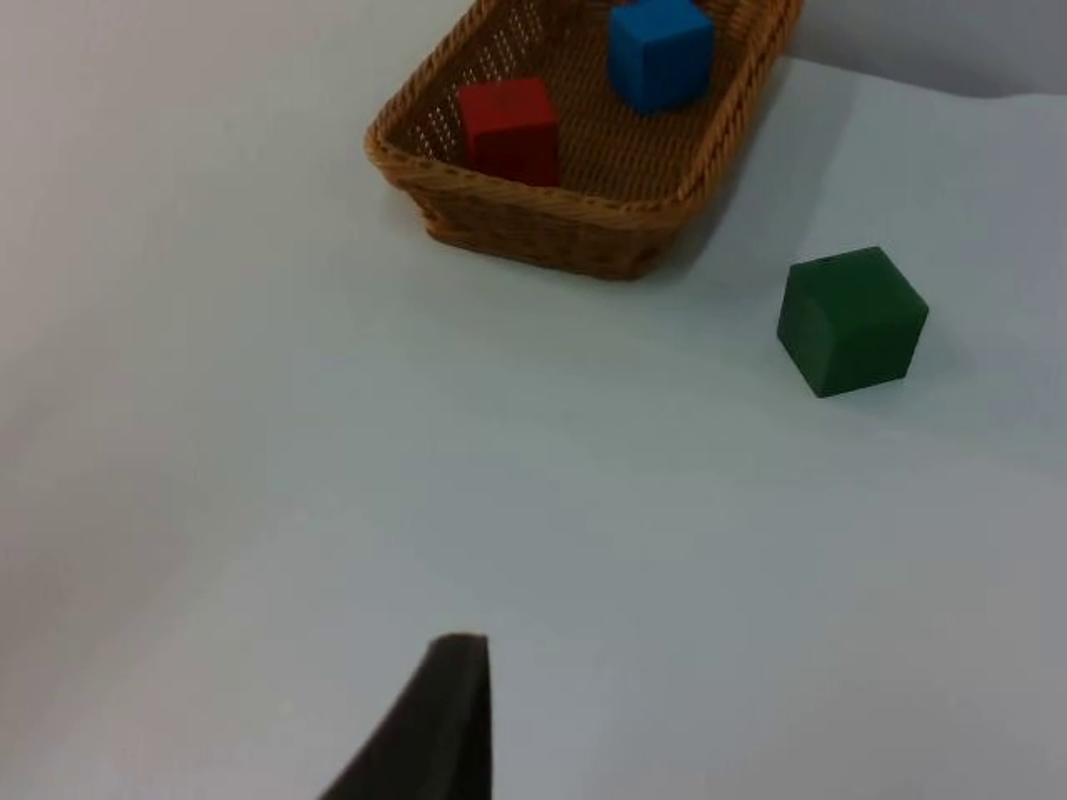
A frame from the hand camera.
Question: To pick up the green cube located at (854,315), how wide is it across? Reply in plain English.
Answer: It measures about 7.3 centimeters.

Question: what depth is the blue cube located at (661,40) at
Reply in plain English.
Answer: About 62.6 centimeters from the camera.

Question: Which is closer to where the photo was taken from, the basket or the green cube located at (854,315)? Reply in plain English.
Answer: The green cube is closest.

